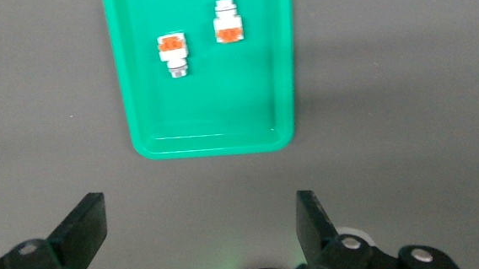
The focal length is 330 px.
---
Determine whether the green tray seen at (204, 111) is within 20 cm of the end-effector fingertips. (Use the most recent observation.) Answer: No
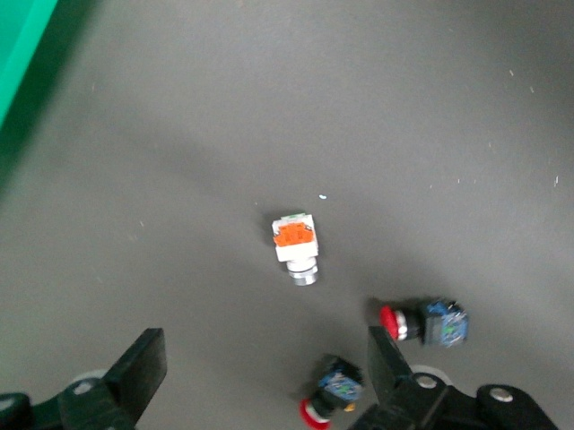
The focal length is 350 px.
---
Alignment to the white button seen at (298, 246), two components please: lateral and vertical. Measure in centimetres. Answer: 1.8 right, then 2.4 up
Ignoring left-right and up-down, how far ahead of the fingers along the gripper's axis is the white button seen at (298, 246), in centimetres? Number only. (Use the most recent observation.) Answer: 15.3
